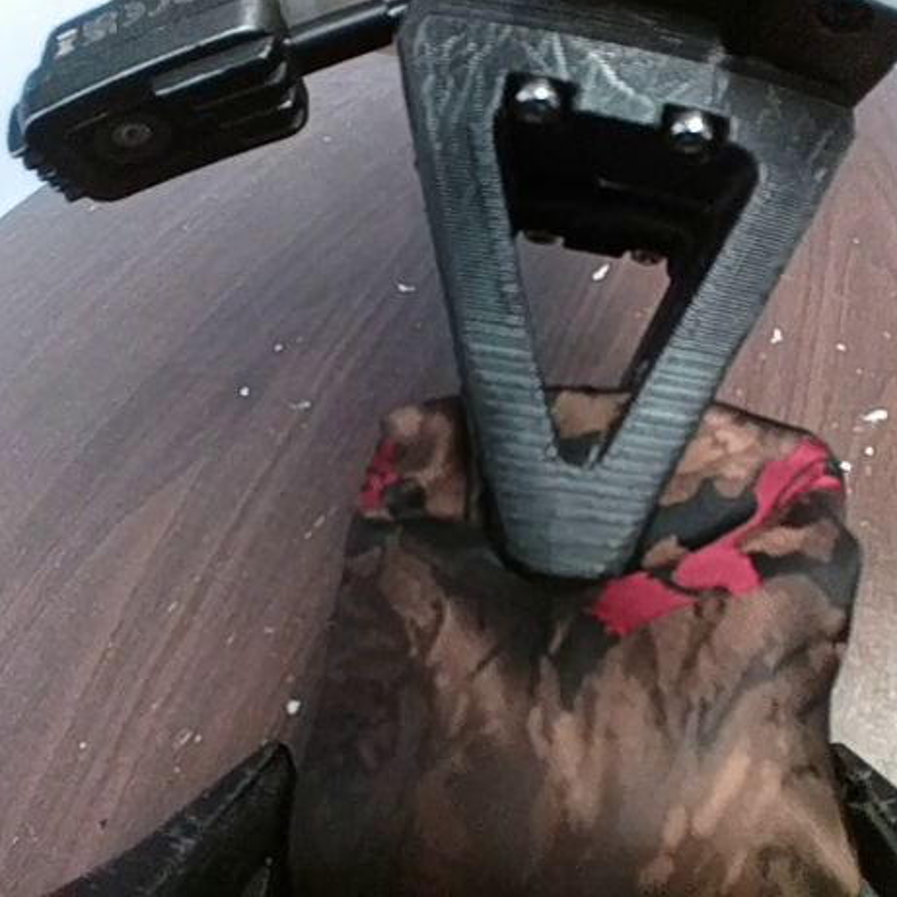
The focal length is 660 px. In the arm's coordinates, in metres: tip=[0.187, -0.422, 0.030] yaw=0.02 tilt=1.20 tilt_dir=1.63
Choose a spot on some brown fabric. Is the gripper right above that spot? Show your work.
Brown fabric: pixel (522, 736)
Spot straight below the gripper: (552, 789)
Offset right in the image ~ 0.000 m
Offset up in the image ~ -0.003 m
Image right, in the arm's axes = (cos(yaw), sin(yaw)) = (cos(0.02), sin(0.02)) = (1.000, 0.020)
Image up, in the arm's axes = (-sin(yaw), cos(yaw)) = (-0.020, 1.000)
Move = offset right * image right + offset up * image up = 0.000 * (1.000, 0.020) + (-0.003) * (-0.020, 1.000) = (0.000, -0.003) m
Goal = tip + move = (0.187, -0.422) + (0.000, -0.003) = (0.187, -0.425) m
Distance to move = sqrt(0.000**2 + (-0.003)**2) = 0.003 m
Lined up (within 0.02 m)? 0.003 < 0.02, so yes
